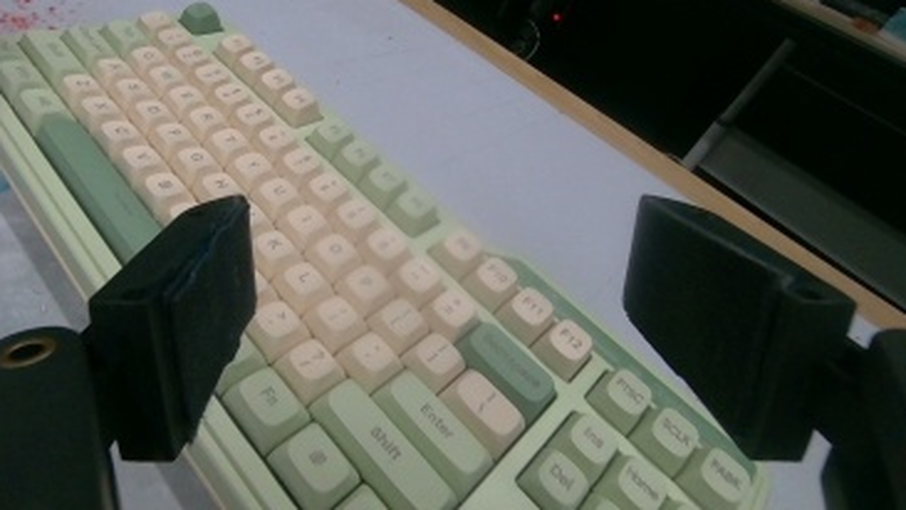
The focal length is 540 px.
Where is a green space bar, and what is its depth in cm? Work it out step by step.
Location: (120, 216)
Opposite edges: (78, 197), (115, 168)
Apparent span = √((115 - 78)² + (197 - 168)²) = 47 px
Actual span ≈ 1.7 cm
Depth = focal length · actual span / apparent span = 540 · 1.7 / 47 = 19.5 cm
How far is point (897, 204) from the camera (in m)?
1.30
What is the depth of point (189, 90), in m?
0.26
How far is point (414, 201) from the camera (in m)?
0.24
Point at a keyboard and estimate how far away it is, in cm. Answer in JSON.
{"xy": [429, 389], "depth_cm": 17.9}
